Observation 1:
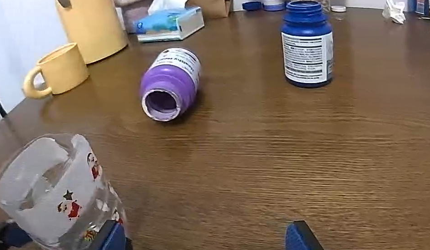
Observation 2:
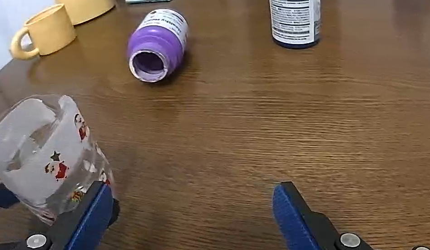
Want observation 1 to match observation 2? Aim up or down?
Down.
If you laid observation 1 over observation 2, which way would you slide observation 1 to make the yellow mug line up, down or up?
Up.
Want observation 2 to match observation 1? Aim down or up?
Up.
